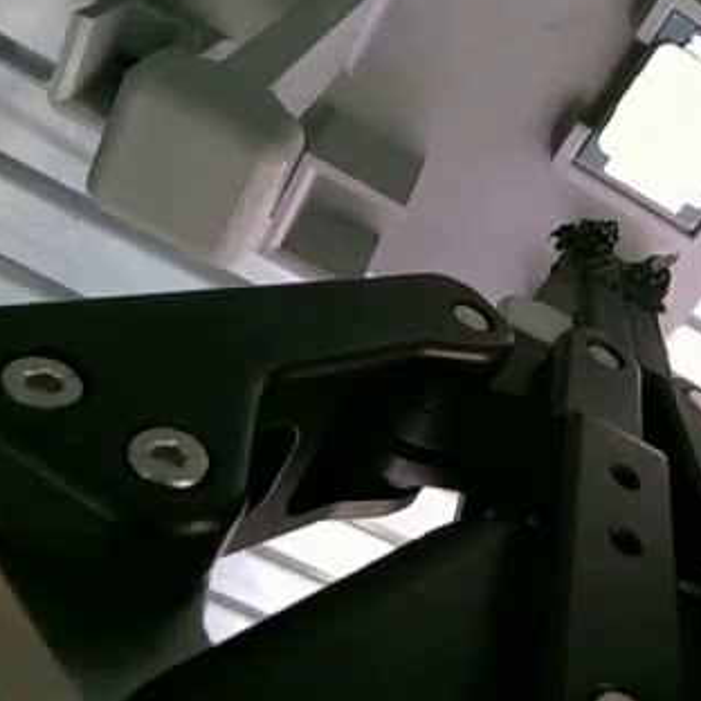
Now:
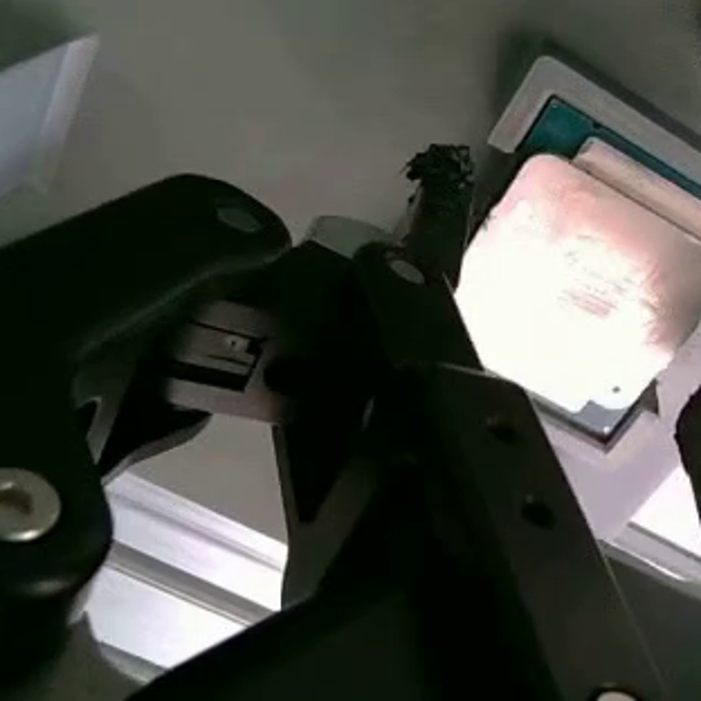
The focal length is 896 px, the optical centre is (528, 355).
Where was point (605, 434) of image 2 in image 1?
[692, 230]
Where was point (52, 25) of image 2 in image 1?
out of view
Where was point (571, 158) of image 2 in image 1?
[683, 46]
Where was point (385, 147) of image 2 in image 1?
[565, 45]
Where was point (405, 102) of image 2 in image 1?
[580, 16]
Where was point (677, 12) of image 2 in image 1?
out of view
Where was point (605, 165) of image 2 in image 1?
out of view
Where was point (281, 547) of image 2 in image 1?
hidden
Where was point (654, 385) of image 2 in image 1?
out of view
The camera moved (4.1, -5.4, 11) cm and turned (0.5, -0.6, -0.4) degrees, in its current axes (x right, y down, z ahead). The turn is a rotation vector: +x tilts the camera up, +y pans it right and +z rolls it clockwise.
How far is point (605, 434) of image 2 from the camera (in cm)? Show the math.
Match in image 1: (692, 230)
Lens distortion: small
Corrected for the turn = (692, 230) rotated by (-0.5, 0.6, 0.4) degrees = (702, 239)
Shift in y = 239 - 434 = -195 px
Pixels from centre = 239 - 355 = -116 px
Depth = (focal length * move down - pixels from centre * move ahead) / shift = (896 * (-5.4) - (-116) * 11) / (-195) = (-4838.4 - (-1276)) / (-195) = -3562.4 / (-195) = 18.3 cm
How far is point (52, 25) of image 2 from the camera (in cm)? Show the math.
Match in image 1: out of view, so can't triangulate
Depth by eye ≈ 15.5 cm
